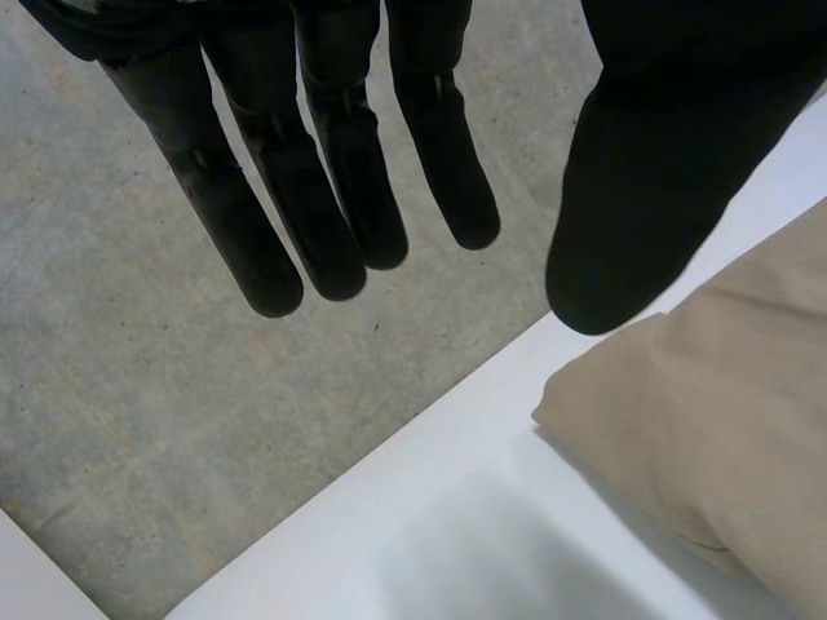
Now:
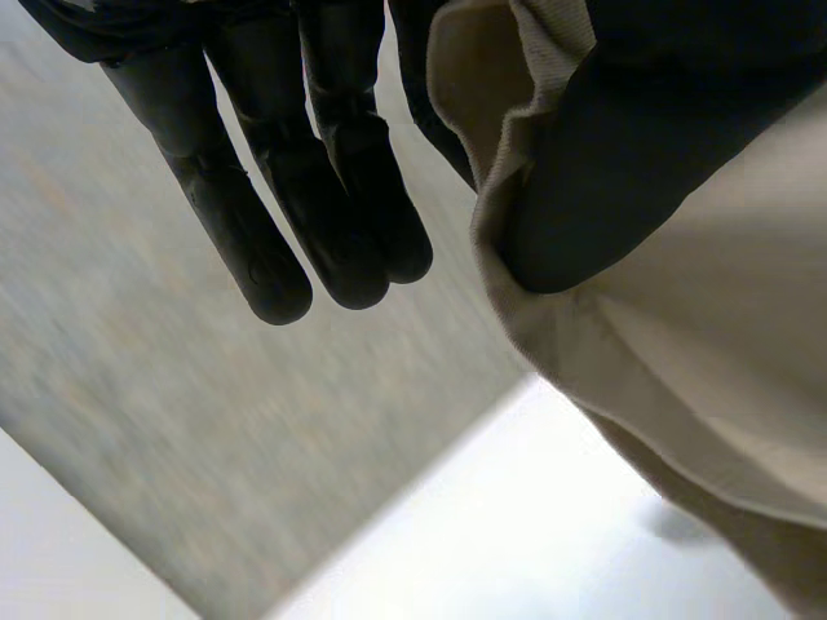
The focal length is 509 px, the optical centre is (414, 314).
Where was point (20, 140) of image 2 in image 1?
out of view
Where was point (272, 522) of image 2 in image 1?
[198, 469]
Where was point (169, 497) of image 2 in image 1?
[46, 419]
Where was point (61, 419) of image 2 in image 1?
out of view
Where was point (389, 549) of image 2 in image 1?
[361, 514]
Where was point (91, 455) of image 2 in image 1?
out of view
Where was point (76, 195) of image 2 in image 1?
out of view
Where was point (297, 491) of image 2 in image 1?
[238, 427]
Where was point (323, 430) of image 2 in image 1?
[280, 342]
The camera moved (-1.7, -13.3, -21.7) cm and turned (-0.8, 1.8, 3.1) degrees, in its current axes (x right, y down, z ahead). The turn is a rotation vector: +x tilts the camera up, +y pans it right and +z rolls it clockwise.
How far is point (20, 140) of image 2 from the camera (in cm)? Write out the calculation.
Same point in image 1: out of view, so can't triangulate
Depth ≈ 57.0 cm
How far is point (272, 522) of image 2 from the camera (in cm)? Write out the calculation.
Same point in image 1: (198, 469)
Lens distortion: small
Corrected for the turn = (198, 469) rotated by (0.8, -1.8, -3.1) degrees = (189, 475)
Shift in x = 189 - 272 = -83 px
Pixels from centre = 189 - 414 = -225 px
Depth = (focal length * move right - pixels from centre * move ahead) / shift = (509 * (-1.7) - (-225) * (-21.7)) / (-83) = (-865.3 - 4882.5) / (-83) = -5747.8 / (-83) = 69.3 cm
